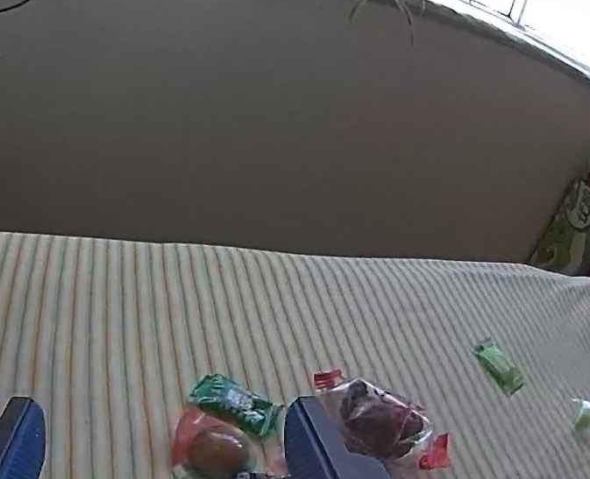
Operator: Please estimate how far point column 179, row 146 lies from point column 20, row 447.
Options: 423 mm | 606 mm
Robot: 606 mm
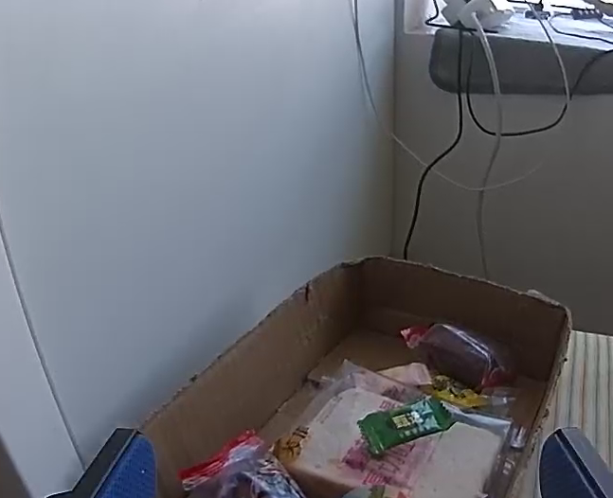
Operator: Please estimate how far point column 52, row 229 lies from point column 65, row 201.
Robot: 14 mm
